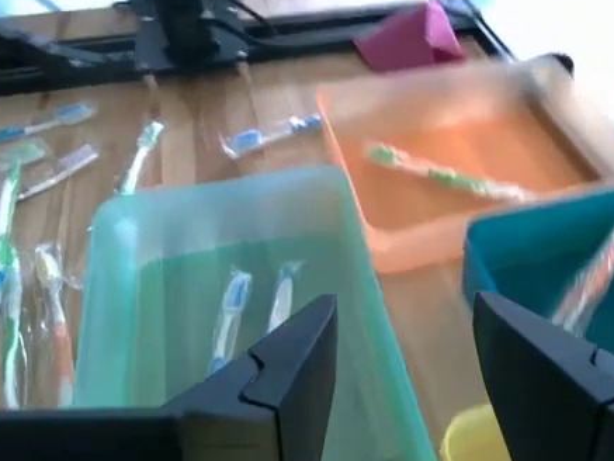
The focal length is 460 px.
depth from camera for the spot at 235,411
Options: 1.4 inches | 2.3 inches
2.3 inches
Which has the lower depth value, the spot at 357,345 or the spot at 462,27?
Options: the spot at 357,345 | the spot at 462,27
the spot at 357,345
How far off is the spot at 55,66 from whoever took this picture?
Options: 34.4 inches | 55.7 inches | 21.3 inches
21.3 inches
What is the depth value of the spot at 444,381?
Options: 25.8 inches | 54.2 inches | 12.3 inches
12.3 inches
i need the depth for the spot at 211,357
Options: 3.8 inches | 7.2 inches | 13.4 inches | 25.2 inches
13.4 inches
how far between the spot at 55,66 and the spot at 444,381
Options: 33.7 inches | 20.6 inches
20.6 inches
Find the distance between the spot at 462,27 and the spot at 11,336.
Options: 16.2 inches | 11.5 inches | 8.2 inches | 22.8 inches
22.8 inches
